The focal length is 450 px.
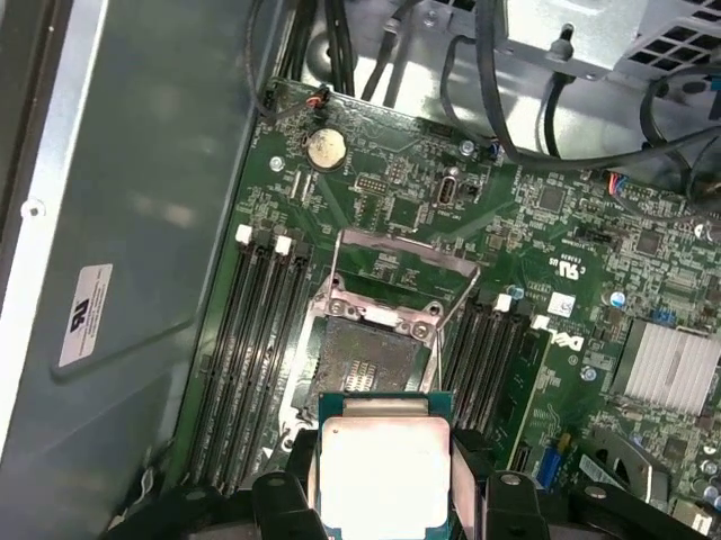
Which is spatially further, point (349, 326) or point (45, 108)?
point (349, 326)

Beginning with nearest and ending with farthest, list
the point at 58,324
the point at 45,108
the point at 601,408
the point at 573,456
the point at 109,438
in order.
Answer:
1. the point at 45,108
2. the point at 58,324
3. the point at 109,438
4. the point at 573,456
5. the point at 601,408

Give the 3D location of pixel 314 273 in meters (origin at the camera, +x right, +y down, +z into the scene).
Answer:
(-0.024, -0.001, 0.243)

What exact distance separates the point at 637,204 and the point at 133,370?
10.29 inches

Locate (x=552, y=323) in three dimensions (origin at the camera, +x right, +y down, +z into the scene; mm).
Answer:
(107, 26, 246)

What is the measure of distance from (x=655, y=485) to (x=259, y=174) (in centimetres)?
23.1

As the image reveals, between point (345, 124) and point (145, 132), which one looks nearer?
point (145, 132)

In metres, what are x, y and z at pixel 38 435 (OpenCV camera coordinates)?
(-0.092, 0.046, 0.126)

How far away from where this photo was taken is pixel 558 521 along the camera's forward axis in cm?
10.2

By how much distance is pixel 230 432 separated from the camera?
24.7 cm

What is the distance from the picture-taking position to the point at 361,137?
0.238m

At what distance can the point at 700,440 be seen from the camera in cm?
25.0

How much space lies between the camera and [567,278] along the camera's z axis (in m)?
0.243

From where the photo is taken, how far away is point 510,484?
10.7 centimetres

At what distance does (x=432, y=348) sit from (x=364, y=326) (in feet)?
0.128

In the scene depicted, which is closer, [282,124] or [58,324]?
[58,324]

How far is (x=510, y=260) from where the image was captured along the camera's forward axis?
0.796ft

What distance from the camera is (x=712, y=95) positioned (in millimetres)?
249

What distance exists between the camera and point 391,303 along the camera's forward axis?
9.61 inches

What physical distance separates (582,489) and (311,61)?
23.9 centimetres

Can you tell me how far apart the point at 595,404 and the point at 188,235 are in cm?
23.2

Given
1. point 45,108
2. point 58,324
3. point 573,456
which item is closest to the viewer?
point 45,108

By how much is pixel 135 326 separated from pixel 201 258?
0.059 m
